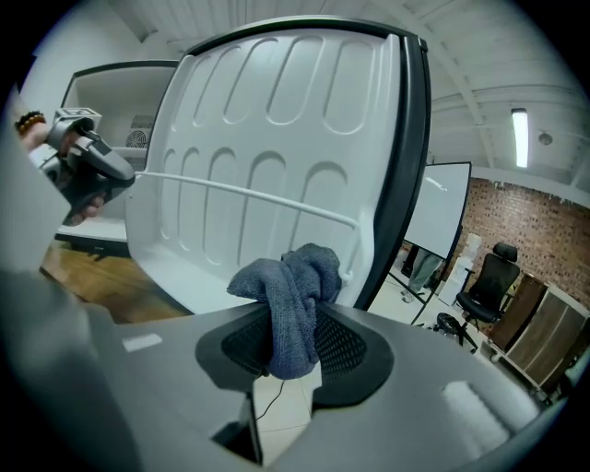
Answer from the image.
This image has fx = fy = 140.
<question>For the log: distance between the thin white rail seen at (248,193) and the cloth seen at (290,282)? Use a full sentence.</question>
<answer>Taking depth into account, the thin white rail seen at (248,193) and the cloth seen at (290,282) are 0.103 metres apart.</answer>
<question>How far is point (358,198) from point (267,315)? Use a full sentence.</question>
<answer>Measured in 3D, the distance from point (358,198) to point (267,315) is 0.120 metres.</answer>
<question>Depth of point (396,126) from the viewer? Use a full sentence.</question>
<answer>Point (396,126) has a depth from the camera of 0.087 metres.</answer>
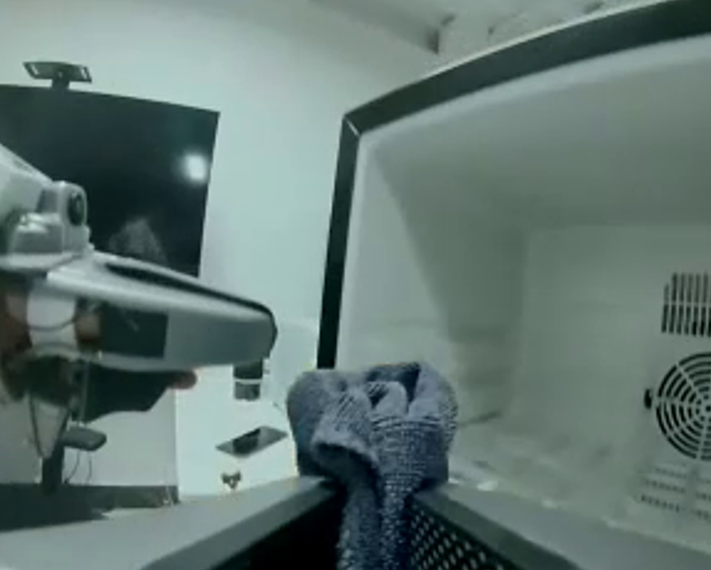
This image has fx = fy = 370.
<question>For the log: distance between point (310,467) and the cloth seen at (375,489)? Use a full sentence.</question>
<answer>Taking depth into account, point (310,467) and the cloth seen at (375,489) are 0.019 metres apart.</answer>
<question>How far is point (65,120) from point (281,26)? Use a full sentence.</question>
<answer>Measured in 3D, the distance from point (65,120) to point (281,26) is 1.223 metres.</answer>
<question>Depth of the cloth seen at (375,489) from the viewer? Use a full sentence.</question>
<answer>The cloth seen at (375,489) has a depth from the camera of 0.091 metres.</answer>
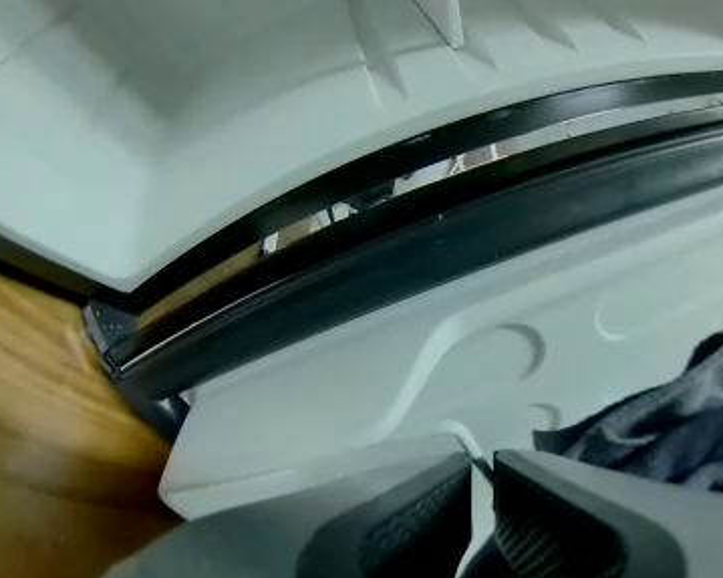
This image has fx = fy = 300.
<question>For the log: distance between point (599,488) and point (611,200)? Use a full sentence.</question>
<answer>Taking depth into account, point (599,488) and point (611,200) are 0.097 metres apart.</answer>
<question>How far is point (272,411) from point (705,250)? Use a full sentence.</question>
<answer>Measured in 3D, the distance from point (272,411) to point (705,250) is 0.219 metres.</answer>
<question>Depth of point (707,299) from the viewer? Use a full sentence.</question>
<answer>Point (707,299) has a depth from the camera of 0.098 metres.</answer>
